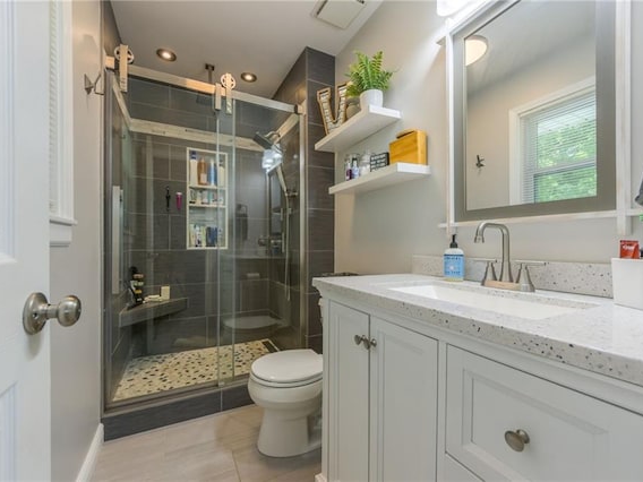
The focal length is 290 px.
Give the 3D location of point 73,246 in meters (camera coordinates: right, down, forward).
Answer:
(-1.00, 0.02, 1.13)

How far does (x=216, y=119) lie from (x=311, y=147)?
2.44 ft

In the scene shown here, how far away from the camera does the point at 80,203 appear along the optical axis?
1213 millimetres

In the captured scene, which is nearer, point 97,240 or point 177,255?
point 97,240

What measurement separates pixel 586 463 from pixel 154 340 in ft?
8.83

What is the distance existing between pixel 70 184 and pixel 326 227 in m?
1.53

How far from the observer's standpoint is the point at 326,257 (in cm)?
222

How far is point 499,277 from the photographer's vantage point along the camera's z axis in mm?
1065

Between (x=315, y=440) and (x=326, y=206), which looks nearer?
(x=315, y=440)

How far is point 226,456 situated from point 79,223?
1.29 meters

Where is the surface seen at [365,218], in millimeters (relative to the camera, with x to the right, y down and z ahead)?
(280, -145, 1886)

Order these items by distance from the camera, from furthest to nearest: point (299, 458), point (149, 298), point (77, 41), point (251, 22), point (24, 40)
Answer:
point (149, 298) > point (251, 22) > point (299, 458) > point (77, 41) > point (24, 40)

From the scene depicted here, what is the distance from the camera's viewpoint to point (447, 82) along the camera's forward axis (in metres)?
1.31

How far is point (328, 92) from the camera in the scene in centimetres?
200

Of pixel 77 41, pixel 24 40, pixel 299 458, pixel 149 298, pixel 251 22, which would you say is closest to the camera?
pixel 24 40

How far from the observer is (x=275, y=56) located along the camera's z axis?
2.23 metres

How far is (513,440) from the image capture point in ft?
1.64

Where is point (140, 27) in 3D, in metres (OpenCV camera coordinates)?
(-1.21, -1.43, 1.89)

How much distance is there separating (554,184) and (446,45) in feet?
2.61

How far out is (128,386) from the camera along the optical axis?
186 cm

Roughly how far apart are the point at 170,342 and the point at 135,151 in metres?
1.60

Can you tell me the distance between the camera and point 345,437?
1.02 m

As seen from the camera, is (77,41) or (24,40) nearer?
(24,40)
